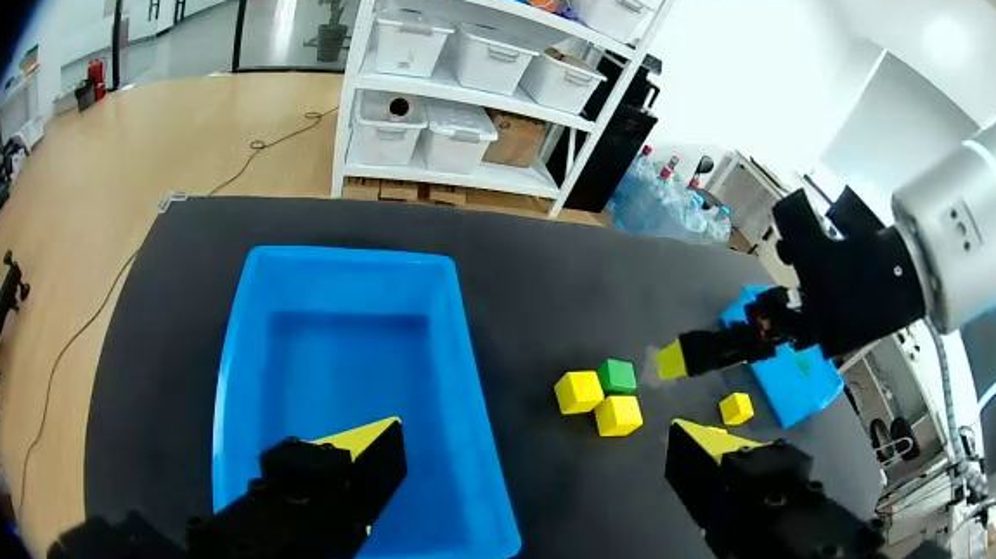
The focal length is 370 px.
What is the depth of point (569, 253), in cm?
48.9
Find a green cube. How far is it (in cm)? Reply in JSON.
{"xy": [615, 374], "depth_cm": 34.2}
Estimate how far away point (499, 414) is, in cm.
29.9
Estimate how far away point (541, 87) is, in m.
1.324
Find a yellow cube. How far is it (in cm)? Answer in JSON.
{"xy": [577, 388], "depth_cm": 31.4}
